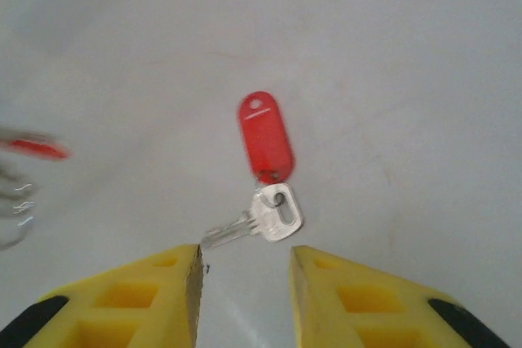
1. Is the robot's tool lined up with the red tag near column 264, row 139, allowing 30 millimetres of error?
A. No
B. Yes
B
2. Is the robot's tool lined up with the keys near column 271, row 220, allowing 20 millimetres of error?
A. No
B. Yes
A
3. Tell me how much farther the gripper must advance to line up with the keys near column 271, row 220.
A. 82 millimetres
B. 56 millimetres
B
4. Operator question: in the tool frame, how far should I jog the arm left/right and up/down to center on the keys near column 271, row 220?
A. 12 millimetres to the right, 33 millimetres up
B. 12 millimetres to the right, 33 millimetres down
B
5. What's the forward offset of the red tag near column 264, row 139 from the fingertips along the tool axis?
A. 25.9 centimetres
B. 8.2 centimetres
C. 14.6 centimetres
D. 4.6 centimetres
B
